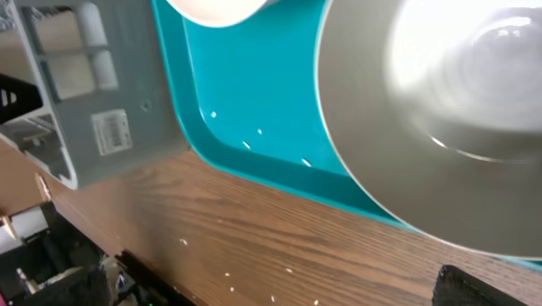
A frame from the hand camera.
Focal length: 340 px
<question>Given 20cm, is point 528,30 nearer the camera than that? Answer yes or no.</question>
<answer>Yes</answer>
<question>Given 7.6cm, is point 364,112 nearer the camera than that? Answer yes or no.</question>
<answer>No</answer>
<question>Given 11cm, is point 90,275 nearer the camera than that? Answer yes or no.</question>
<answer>Yes</answer>
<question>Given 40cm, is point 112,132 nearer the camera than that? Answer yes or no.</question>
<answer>Yes</answer>
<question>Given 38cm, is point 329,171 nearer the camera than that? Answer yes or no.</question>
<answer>Yes</answer>
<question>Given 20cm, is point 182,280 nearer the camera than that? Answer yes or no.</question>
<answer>No</answer>
